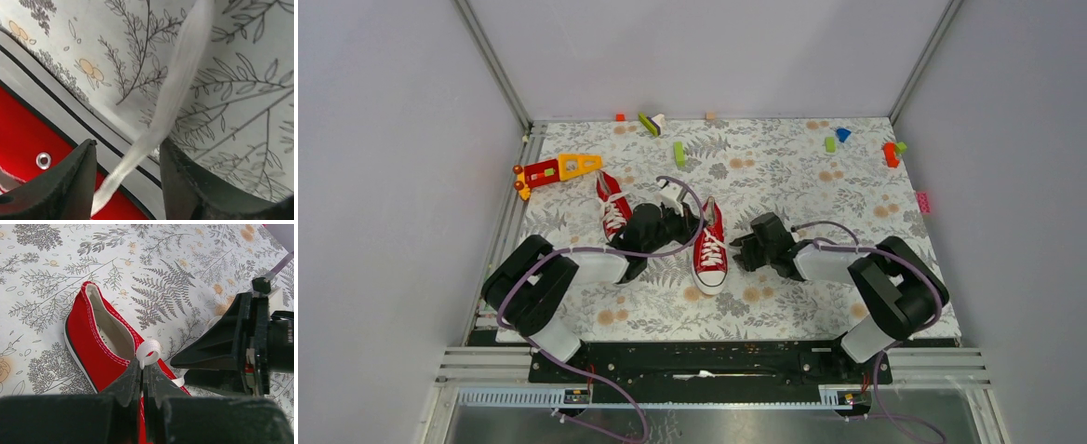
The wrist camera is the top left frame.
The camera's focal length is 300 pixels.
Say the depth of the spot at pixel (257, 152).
About 112 mm from the camera.

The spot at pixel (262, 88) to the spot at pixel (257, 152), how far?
approx 32 mm

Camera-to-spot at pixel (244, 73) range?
The spot at pixel (244, 73) sits about 90 mm away.

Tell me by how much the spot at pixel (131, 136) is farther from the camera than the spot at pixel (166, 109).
Close to 47 mm.

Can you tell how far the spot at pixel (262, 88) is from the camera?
Around 90 mm.

